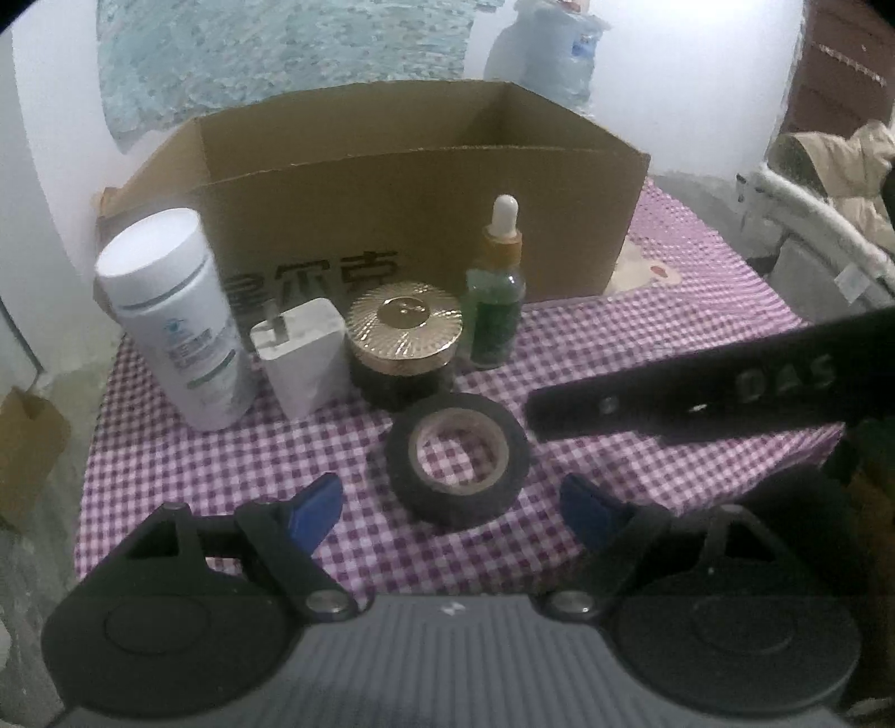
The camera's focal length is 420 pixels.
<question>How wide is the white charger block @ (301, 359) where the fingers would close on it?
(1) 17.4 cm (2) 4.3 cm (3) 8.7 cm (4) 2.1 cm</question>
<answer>(2)</answer>
